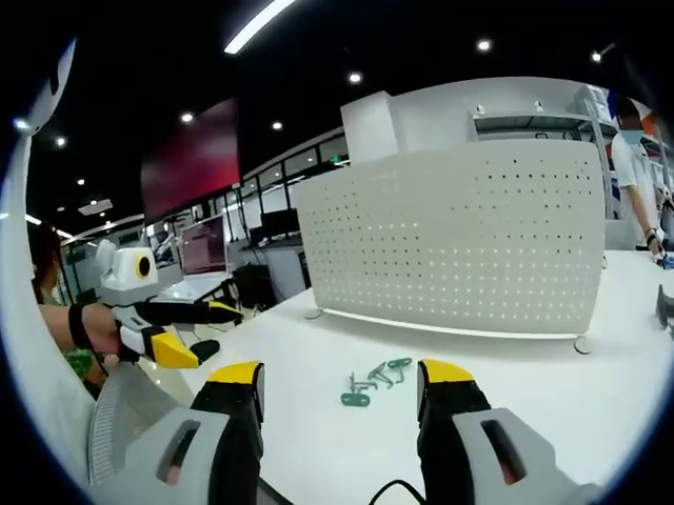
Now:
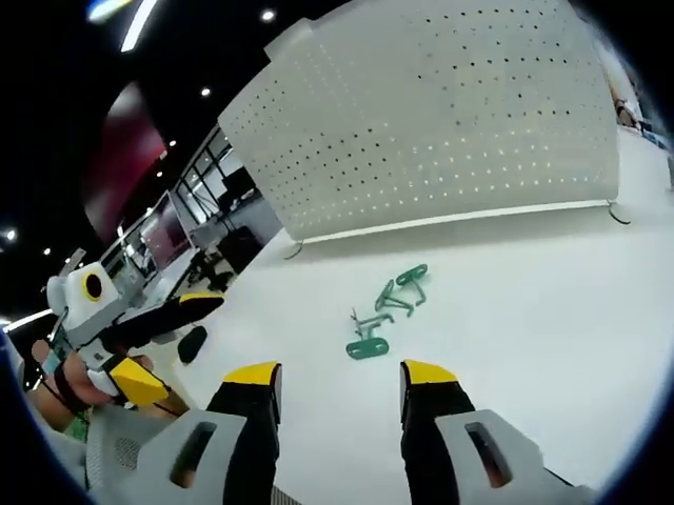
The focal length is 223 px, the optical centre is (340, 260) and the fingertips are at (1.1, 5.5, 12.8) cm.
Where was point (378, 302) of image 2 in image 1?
[371, 374]
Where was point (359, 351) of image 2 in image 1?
[349, 400]
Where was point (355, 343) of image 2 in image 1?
[348, 394]
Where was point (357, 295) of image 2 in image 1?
[357, 364]
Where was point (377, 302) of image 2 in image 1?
[370, 373]
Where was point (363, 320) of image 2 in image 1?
[357, 382]
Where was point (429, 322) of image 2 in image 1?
[402, 398]
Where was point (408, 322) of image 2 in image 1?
[387, 392]
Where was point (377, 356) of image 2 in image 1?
[361, 406]
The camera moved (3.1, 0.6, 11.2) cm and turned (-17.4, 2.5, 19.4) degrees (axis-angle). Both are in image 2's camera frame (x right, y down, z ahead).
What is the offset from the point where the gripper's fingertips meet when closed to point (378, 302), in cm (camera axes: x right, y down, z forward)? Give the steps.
In image 1: (371, 374)
Lens distortion: too large to triangulate
Depth ≈ 26.1 cm
Right of the camera ≈ 4.6 cm
Down from the camera ≈ 5.0 cm
From the fingertips = (right, down, depth) − fingertips = (4.6, 5.0, 26.1) − (1.1, 5.5, 12.8) = (3.5, -0.5, 13.3) cm
Between the fingers? no
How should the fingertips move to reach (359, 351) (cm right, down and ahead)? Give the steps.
In image 1: (349, 400)
Lens distortion: too large to triangulate
Depth ≈ 21.6 cm
Right of the camera ≈ 2.0 cm
Down from the camera ≈ 9.4 cm
From the fingertips = (right, down, depth) − fingertips = (2.0, 9.4, 21.6) − (1.1, 5.5, 12.8) = (0.9, 3.9, 8.8) cm
Between the fingers? no
